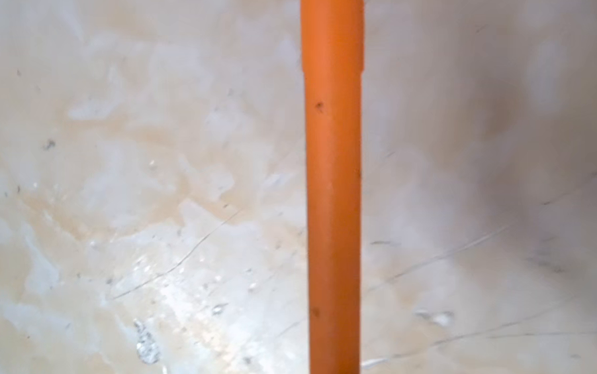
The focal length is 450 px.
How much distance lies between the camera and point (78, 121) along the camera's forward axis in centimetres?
17.9

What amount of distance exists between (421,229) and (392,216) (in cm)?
1.2

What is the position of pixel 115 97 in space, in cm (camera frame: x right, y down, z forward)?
(-7.0, -3.3, 17.7)

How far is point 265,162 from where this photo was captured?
172 mm

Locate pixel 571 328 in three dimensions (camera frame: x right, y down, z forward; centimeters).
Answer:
(10.4, 5.0, 16.3)

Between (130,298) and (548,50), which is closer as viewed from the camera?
(548,50)

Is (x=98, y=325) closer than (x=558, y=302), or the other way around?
(x=558, y=302)

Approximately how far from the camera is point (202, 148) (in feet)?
0.573

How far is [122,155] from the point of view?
0.178 m

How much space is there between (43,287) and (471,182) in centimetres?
17.3

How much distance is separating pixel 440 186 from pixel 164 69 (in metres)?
0.113

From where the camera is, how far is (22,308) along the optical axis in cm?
18.9

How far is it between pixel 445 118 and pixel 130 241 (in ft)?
0.426

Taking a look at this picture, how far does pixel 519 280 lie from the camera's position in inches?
6.46

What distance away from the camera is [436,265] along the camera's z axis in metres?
0.167

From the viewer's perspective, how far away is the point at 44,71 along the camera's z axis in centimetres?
18.0

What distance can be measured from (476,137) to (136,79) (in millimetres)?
131

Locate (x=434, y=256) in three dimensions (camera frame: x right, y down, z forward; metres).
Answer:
(0.052, 0.025, 0.167)

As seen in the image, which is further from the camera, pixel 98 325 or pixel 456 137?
pixel 98 325

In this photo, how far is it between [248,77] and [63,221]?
9.1 centimetres

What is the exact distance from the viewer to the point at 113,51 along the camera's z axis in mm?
176
